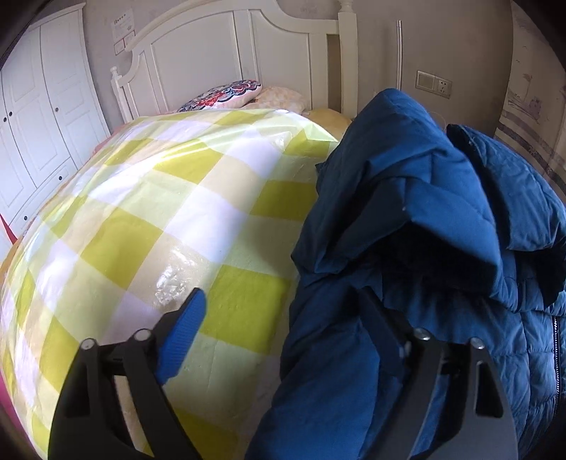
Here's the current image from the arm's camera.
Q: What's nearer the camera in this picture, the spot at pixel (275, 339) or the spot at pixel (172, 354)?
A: spot at pixel (172, 354)
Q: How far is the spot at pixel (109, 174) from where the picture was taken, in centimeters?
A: 17.5
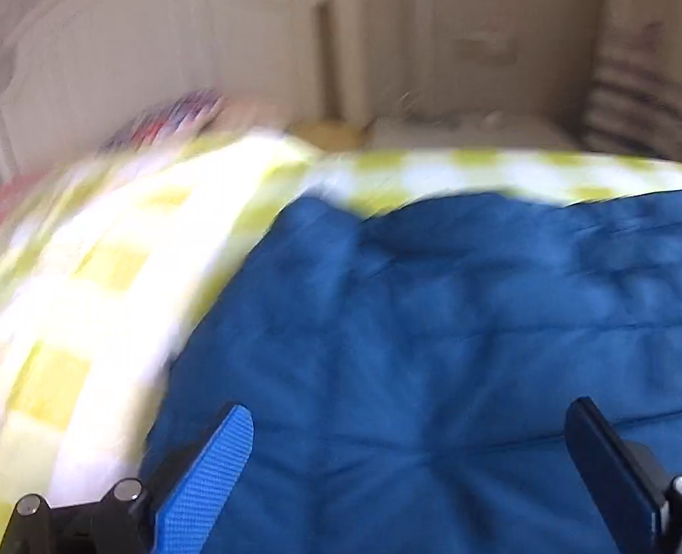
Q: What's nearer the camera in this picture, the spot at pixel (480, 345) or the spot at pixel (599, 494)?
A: spot at pixel (599, 494)
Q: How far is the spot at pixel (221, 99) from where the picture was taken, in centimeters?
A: 94.2
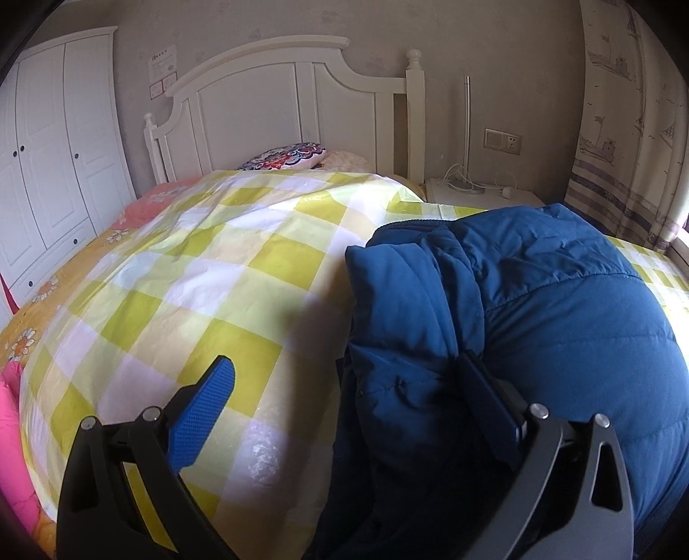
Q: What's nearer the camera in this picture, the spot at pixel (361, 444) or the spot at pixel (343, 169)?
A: spot at pixel (361, 444)
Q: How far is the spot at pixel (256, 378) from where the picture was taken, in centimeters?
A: 15.2
